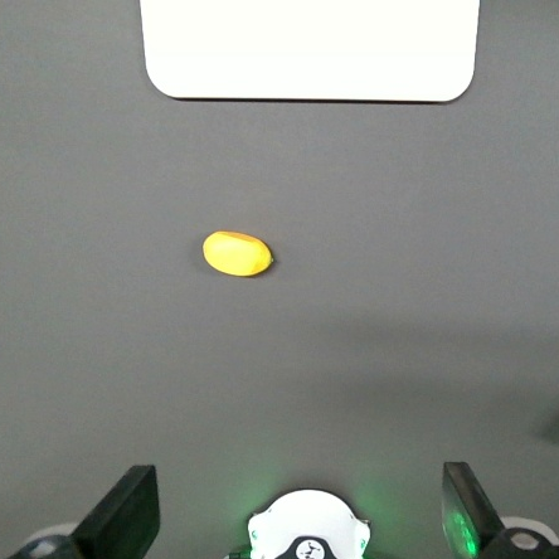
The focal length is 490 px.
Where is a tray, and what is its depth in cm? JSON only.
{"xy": [310, 50], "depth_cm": 54.0}
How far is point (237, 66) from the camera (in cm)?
54.5
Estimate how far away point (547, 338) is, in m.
0.639
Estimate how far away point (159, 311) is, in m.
0.636
